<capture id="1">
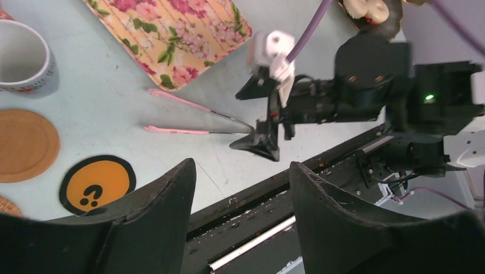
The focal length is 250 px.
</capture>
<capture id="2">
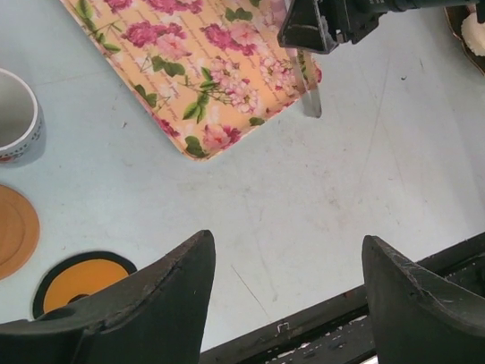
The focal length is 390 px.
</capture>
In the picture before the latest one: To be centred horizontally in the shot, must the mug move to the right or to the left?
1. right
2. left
1. right
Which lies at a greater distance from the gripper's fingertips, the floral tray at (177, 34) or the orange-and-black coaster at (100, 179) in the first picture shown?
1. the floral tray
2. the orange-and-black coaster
1. the floral tray
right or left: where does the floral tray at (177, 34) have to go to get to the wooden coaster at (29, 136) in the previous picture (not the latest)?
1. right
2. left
2. left
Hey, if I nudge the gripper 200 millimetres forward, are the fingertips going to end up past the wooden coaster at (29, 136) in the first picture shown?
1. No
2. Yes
2. Yes
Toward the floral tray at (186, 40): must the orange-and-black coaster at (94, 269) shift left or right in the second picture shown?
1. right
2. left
1. right
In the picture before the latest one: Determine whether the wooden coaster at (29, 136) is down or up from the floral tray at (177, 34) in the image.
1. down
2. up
1. down
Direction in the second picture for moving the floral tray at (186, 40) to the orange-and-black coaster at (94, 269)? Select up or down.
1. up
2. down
2. down
